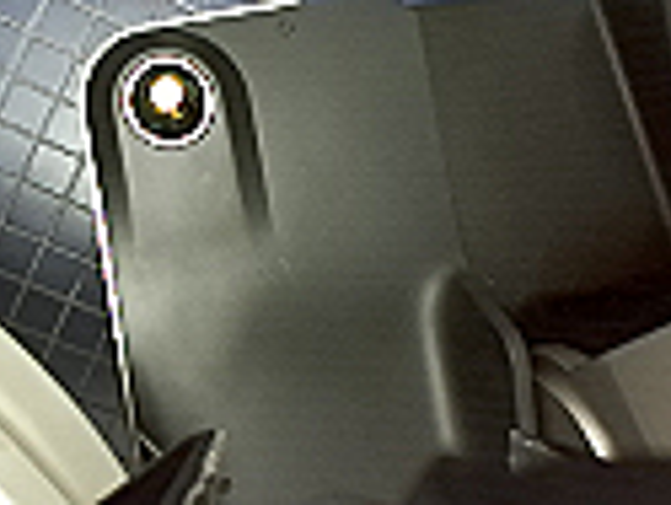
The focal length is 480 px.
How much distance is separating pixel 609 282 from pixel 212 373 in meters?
0.319

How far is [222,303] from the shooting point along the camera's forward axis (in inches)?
11.60

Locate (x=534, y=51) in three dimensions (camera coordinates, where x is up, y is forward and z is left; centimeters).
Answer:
(16.4, 41.3, -16.0)

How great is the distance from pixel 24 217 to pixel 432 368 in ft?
0.962

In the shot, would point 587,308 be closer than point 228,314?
No

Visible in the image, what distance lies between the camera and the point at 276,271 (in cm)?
30.4

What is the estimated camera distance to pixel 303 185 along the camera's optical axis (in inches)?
12.31

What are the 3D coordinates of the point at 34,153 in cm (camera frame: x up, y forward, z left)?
(6.8, 30.6, 20.4)

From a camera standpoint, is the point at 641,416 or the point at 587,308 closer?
the point at 641,416

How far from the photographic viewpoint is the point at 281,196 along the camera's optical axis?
309 mm

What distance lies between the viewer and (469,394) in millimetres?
316

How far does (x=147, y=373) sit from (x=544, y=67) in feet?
1.260

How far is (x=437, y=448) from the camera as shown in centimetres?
31.9

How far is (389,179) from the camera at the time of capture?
0.327 meters

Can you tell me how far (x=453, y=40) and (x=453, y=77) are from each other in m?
0.033

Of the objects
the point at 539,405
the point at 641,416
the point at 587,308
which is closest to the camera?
the point at 641,416

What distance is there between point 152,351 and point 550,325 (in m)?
0.288

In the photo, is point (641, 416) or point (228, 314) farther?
point (228, 314)

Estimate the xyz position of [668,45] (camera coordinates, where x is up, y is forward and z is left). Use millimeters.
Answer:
(161, 405, -257)

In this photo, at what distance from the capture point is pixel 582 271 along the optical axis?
398 mm

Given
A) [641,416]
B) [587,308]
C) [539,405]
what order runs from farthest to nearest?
[587,308] > [539,405] > [641,416]

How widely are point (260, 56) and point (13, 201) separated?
19.3cm

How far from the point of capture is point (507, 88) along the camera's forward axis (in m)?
0.400
